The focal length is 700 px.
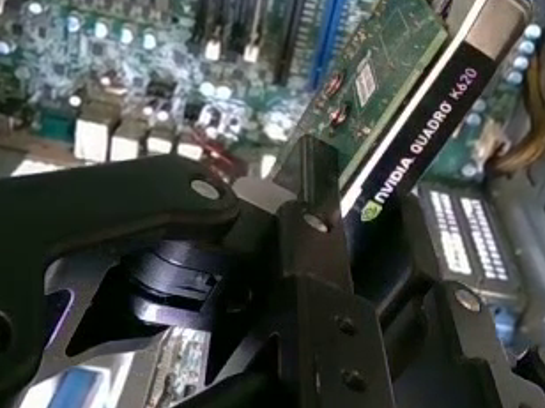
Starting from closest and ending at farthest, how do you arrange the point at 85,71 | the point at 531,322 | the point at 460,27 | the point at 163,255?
the point at 163,255
the point at 460,27
the point at 531,322
the point at 85,71

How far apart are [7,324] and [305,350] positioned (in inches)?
1.28

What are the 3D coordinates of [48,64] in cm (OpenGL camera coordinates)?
(-12.7, 7.9, -41.0)

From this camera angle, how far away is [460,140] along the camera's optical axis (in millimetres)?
413

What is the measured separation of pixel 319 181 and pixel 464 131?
30.0 cm

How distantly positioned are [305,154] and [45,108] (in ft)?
1.039

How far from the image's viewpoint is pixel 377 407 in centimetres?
7.8

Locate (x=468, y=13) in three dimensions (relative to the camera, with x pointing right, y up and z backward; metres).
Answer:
(0.035, 0.034, -0.124)

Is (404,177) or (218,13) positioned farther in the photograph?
(218,13)

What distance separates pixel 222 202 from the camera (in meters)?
0.108

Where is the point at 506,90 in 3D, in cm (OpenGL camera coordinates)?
(13.5, 6.5, -39.5)

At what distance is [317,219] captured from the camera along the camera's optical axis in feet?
0.386

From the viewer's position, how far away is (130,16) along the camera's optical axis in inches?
15.39

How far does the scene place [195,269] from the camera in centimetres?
10.6

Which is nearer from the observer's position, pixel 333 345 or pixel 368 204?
pixel 333 345

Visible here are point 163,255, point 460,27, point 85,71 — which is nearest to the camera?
point 163,255

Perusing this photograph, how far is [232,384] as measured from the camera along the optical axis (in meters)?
0.084

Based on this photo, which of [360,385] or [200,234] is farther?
[200,234]

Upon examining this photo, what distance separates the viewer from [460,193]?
424 mm

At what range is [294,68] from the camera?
399 mm

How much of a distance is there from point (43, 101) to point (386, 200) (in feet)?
1.082

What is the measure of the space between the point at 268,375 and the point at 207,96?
13.25 inches

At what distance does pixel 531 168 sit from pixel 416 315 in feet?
0.926
